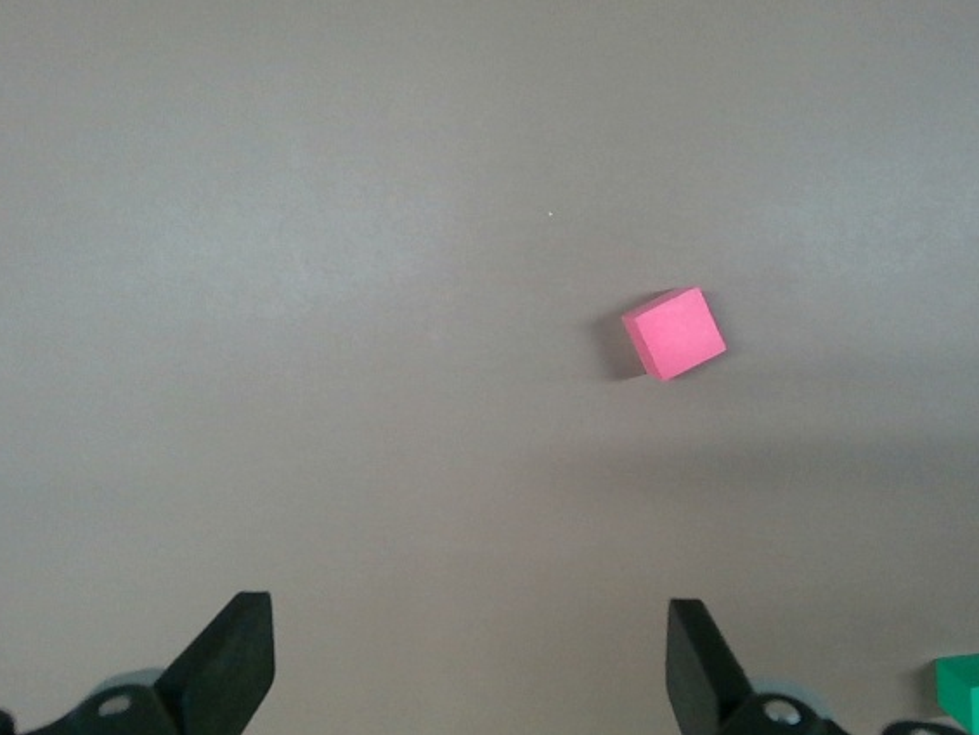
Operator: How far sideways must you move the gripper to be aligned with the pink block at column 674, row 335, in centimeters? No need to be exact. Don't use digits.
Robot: fourteen centimetres right
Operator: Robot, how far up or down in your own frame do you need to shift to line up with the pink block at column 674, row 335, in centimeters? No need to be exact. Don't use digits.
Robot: seven centimetres up
